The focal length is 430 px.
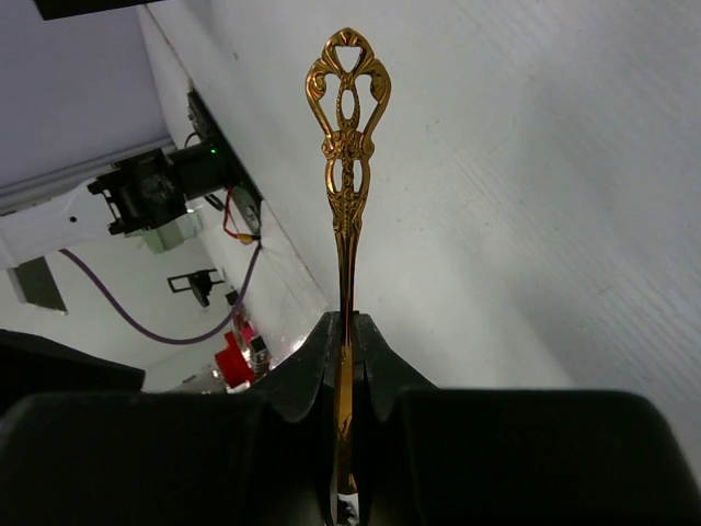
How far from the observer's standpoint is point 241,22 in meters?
0.336

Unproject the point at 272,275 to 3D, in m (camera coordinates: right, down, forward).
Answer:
(-0.104, 0.020, 0.603)

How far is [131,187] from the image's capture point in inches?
18.42

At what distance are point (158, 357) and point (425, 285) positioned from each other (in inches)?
174.80

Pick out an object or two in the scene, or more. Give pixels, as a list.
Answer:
- ornate gold metal spoon [346,164]

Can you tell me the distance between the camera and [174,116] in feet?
2.371

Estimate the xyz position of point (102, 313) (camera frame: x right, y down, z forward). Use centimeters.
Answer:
(-206.9, 44.7, 362.8)

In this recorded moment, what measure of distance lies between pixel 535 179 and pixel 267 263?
46.5cm

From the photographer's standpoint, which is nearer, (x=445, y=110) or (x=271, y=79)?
(x=445, y=110)

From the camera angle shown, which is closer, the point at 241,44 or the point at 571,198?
the point at 571,198

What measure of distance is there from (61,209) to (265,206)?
209 mm

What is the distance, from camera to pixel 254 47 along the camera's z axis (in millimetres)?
336

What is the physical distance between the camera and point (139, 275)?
3708 mm

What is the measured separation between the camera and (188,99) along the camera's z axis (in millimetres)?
562

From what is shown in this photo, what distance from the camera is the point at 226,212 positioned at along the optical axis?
2.178ft

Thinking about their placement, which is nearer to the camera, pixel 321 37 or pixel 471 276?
pixel 471 276

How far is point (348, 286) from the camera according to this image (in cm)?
12.8

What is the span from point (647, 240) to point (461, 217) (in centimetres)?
8.4
